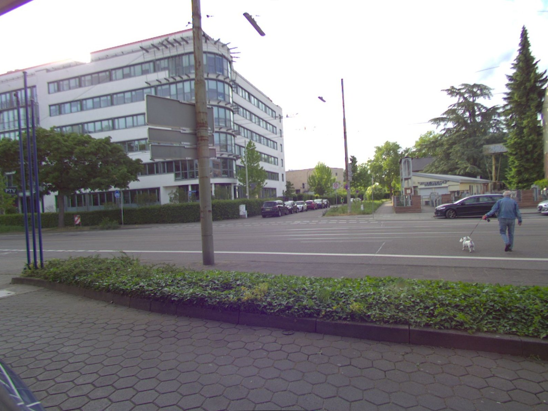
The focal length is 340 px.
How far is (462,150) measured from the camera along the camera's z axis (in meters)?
67.3

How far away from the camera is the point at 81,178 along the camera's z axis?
2994 centimetres

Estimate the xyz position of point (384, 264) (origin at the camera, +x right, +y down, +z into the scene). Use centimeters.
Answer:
(277, 144, 855)

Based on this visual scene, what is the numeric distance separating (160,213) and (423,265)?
93.8ft

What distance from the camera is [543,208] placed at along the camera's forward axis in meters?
21.8

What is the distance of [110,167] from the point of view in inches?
1243

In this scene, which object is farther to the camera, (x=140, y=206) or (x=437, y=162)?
(x=437, y=162)

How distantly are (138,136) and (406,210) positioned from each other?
110 ft

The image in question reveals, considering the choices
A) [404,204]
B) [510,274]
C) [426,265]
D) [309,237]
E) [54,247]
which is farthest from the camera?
[404,204]

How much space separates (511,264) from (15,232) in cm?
4016

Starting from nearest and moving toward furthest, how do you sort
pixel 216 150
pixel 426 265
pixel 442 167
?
pixel 426 265, pixel 216 150, pixel 442 167

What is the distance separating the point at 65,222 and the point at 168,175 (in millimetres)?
12176

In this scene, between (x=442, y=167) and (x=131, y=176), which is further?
(x=442, y=167)

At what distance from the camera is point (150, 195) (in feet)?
162

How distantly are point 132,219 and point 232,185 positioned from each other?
1319 cm

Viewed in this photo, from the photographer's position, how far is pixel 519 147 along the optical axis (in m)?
38.7

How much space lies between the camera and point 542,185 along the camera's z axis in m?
34.7

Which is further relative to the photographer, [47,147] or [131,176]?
[131,176]

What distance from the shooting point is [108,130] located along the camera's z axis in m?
45.2

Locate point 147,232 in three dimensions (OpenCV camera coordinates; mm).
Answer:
(-9498, 1923, 25736)

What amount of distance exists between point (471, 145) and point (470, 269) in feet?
246

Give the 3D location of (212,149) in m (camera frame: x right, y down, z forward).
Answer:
(-1.76, -1.56, 9.82)

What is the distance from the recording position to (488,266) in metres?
8.04
